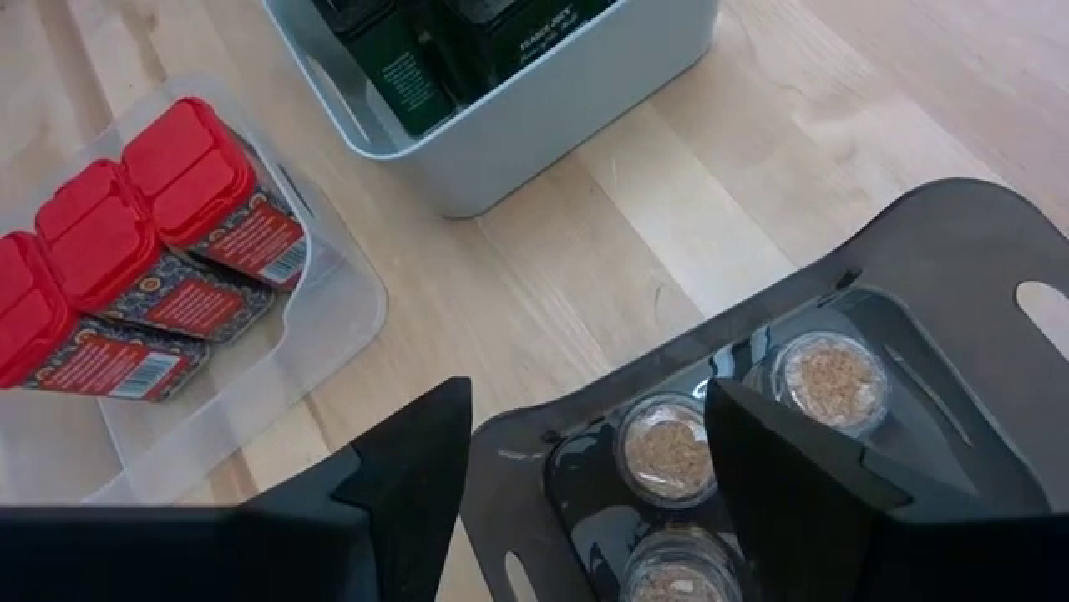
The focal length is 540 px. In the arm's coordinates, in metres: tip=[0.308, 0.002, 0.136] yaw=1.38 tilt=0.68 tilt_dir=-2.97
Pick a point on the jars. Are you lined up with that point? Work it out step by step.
Jars: pixel (663, 448)
Going straight down, the gripper lands at: (642, 425)
Error right in the picture ≈ 0.008 m
Error up in the picture ≈ -0.009 m
Picture right, in the arm's axes = (cos(yaw), sin(yaw)) = (cos(1.38), sin(1.38)) = (0.190, 0.982)
Picture up, in the arm's axes = (-sin(yaw), cos(yaw)) = (-0.982, 0.190)
Move = error right * picture right + error up * picture up = 0.008 * (0.190, 0.982) + (-0.009) * (-0.982, 0.190) = (0.010, 0.006) m
Target = tip + move = (0.308, 0.002) + (0.010, 0.006) = (0.318, 0.008) m
Distance to move = sqrt(0.010^2 + 0.006^2) = 0.012 m
Lined up (within 0.02 m)? 0.012 < 0.02, so yes
